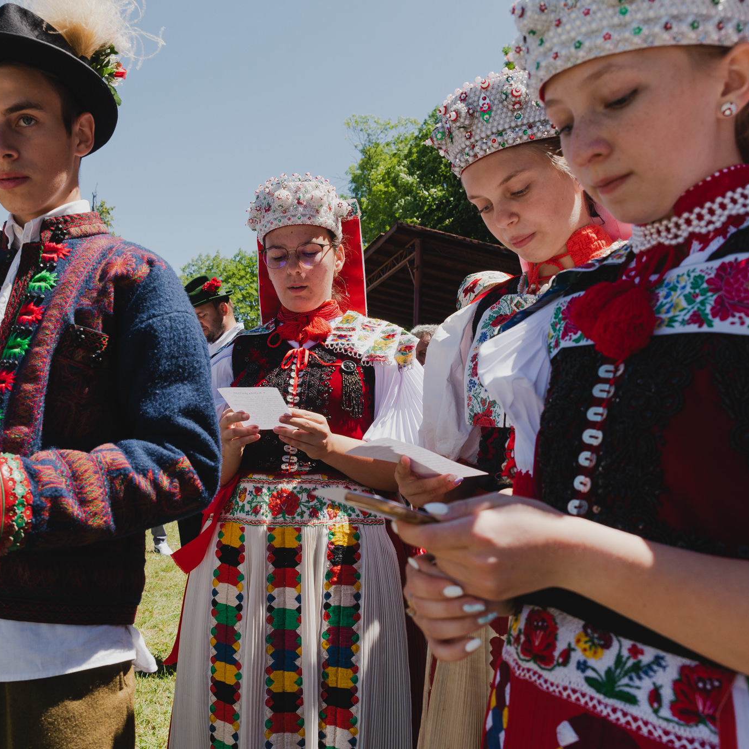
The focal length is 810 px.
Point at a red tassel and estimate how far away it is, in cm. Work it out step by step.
Position in the image: (615, 316)
Edges: (570, 303), (653, 329)
Span in the image = √((653 - 570)² + (329 - 303)²) = 87 px
Physical span ≈ 8.0 cm
Depth = focal length · physical span / span in the image = 810 · 8.0 / 87 = 74.5 cm
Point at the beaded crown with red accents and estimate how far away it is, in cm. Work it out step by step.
Position in the image: (489, 119)
Edges: (428, 144), (539, 101)
Span in the image = √((539 - 428)² + (144 - 101)²) = 119 px
Physical span ≈ 18.9 cm
Depth = focal length · physical span / span in the image = 810 · 18.9 / 119 = 128.6 cm
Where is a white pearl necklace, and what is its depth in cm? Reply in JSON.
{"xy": [710, 213], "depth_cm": 72.4}
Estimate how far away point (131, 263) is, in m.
1.017
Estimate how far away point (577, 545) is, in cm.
62.3
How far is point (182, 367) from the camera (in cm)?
95.7
